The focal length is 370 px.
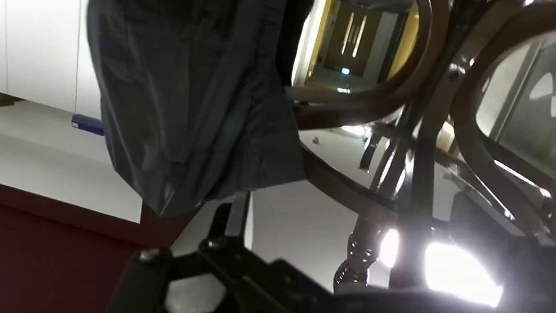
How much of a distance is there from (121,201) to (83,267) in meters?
0.45

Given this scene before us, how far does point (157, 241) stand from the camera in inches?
80.67

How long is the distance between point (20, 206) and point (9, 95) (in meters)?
0.70

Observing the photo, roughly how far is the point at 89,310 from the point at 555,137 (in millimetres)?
3750

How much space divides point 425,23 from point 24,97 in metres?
2.52

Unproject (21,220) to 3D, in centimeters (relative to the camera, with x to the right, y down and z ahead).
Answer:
(-141.7, 35.3, 202.4)

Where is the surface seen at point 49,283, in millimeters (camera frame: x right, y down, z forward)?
(-1055, 588, 1686)

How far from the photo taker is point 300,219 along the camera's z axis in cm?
281.6

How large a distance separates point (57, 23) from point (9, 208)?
108.1cm

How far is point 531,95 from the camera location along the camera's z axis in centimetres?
368.4

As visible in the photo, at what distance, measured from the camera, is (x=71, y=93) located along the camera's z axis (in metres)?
2.16

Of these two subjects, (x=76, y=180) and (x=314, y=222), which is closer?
(x=76, y=180)

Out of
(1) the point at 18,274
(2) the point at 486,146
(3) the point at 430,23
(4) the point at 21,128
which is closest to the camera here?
(3) the point at 430,23

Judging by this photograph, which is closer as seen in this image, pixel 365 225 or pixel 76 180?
pixel 365 225

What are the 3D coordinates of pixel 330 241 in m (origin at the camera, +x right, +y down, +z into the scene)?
(0.383, 0.616, 2.647)

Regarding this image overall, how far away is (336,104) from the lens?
0.36 meters

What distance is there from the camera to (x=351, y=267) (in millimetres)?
439

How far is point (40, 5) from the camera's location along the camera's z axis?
2037mm

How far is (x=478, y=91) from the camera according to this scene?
1.090 feet

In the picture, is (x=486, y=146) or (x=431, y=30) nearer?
(x=431, y=30)

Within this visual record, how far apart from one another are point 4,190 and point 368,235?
7.610 ft

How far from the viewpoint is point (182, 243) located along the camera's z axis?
220.4 cm

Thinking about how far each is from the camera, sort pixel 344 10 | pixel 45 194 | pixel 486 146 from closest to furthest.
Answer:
pixel 486 146
pixel 45 194
pixel 344 10
